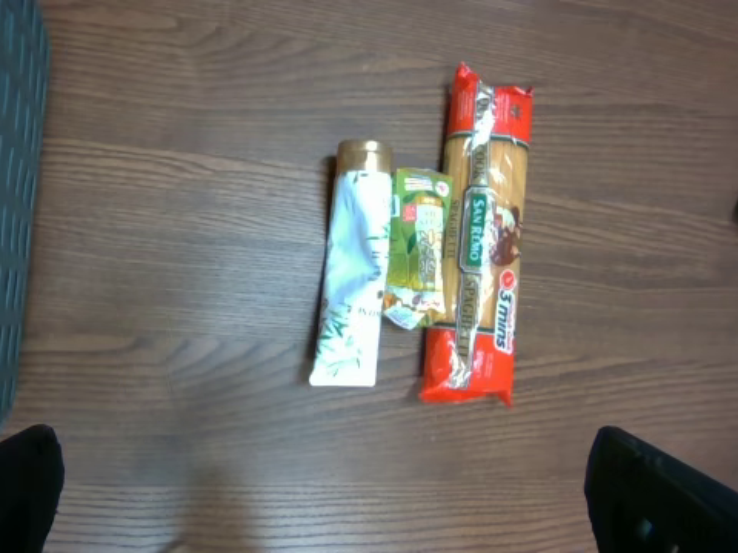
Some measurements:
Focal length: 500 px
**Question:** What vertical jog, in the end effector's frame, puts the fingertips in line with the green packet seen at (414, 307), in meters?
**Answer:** 0.135 metres down

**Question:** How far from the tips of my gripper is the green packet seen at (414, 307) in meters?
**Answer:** 0.336 metres

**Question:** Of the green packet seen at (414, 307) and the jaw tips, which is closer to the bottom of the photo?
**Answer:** the jaw tips

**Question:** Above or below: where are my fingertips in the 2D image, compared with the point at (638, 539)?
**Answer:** above

